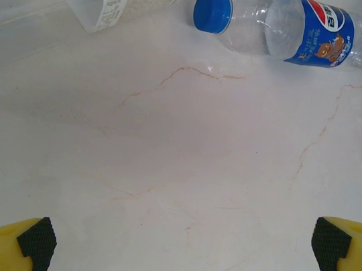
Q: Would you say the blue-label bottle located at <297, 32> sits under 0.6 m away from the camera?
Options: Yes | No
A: Yes
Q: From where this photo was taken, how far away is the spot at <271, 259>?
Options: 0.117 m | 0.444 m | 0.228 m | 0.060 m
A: 0.228 m
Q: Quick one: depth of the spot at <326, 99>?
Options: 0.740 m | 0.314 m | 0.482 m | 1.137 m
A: 0.314 m
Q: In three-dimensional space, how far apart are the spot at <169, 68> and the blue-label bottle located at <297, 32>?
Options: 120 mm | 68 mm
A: 120 mm
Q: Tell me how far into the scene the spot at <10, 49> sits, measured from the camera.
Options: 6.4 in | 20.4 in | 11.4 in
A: 6.4 in
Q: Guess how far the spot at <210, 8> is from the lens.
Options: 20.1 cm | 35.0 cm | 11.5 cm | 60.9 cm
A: 20.1 cm
